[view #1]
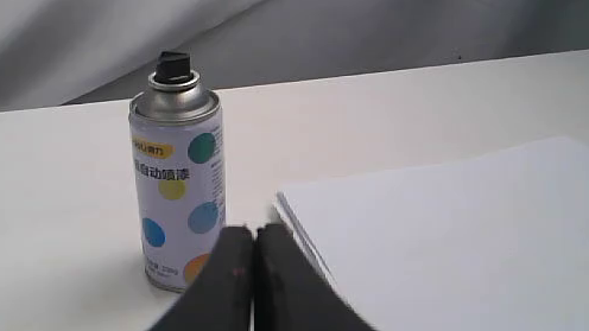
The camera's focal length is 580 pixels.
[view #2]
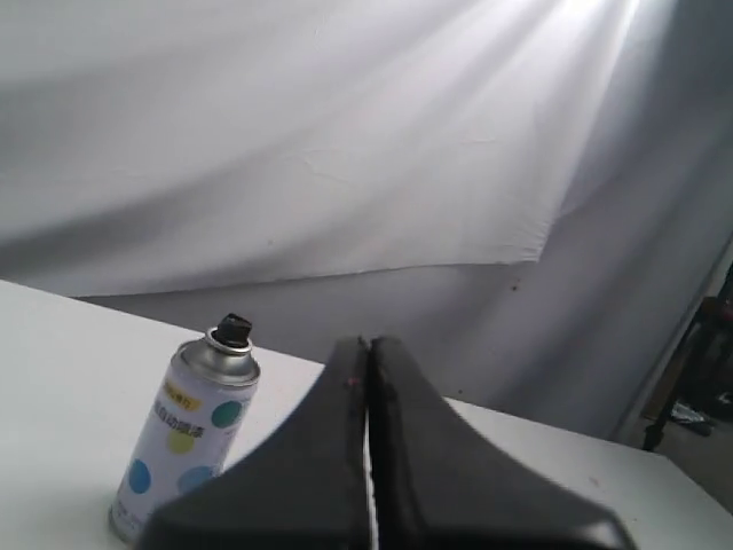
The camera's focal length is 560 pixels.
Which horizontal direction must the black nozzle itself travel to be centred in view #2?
right
